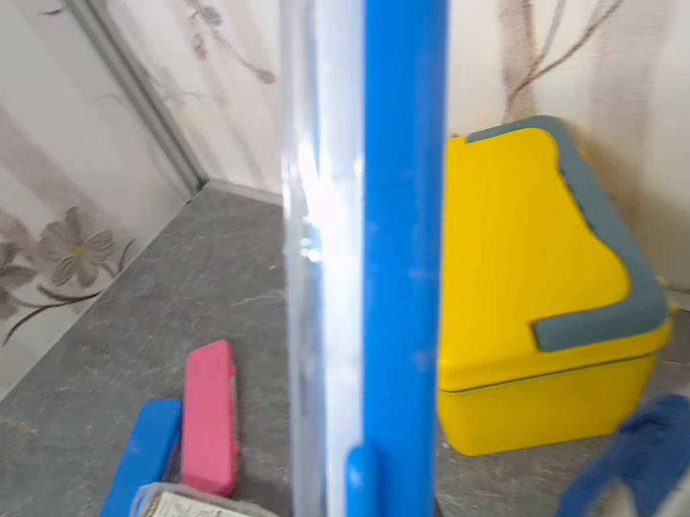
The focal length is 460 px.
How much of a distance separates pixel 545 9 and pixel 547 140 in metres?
0.092

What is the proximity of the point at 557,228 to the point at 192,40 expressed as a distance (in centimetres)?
48.7

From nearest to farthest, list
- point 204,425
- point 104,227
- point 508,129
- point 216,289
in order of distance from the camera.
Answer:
1. point 508,129
2. point 204,425
3. point 216,289
4. point 104,227

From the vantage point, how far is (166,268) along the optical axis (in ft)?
2.241

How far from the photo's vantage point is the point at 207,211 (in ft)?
2.443

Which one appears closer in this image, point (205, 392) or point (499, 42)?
point (499, 42)

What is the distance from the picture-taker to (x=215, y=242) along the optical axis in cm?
69.0

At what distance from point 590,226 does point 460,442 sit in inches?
7.09

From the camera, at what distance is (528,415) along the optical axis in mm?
328

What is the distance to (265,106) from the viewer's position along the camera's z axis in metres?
0.598

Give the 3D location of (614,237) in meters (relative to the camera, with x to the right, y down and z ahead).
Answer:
(0.182, -0.013, 0.307)

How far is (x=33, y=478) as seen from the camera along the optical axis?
20.24 inches

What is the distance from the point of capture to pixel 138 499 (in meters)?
0.422

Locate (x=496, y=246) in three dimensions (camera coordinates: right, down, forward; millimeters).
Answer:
(110, -8, 332)

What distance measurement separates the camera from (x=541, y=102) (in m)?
0.391

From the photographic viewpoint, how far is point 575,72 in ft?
1.178

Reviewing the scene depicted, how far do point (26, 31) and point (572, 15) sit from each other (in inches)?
24.56

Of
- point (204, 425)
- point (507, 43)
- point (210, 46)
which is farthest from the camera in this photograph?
point (210, 46)

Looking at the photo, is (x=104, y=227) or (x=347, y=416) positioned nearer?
(x=347, y=416)

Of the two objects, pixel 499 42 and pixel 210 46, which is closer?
pixel 499 42

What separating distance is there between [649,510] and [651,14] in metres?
0.298

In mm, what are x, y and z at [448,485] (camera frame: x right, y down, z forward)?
(86, 175, 379)
